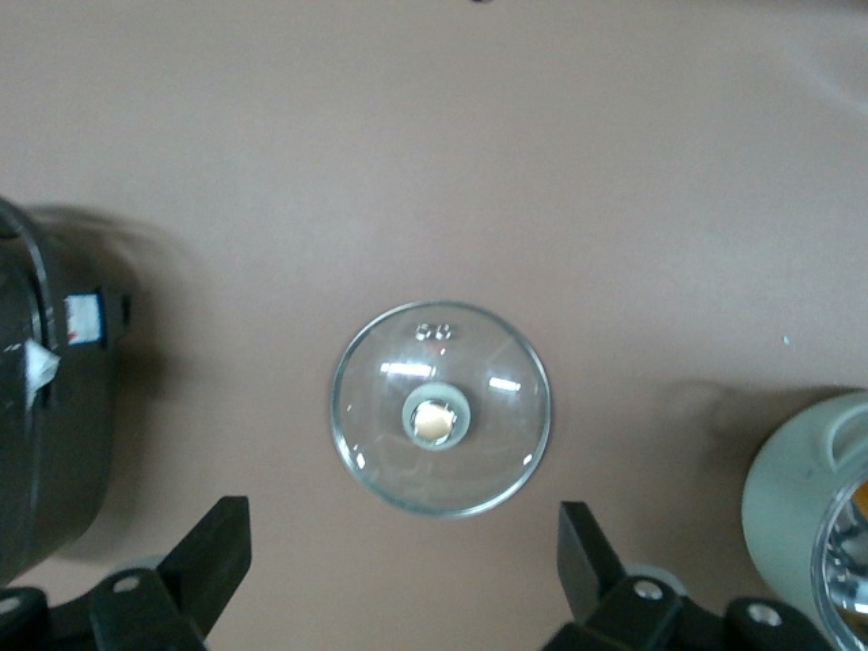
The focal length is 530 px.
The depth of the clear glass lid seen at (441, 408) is 52.5 cm.
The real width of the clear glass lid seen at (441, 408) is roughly 24.0 cm.
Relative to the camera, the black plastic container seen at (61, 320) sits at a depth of 46.3 cm.
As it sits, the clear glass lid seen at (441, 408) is 5.7 cm tall.
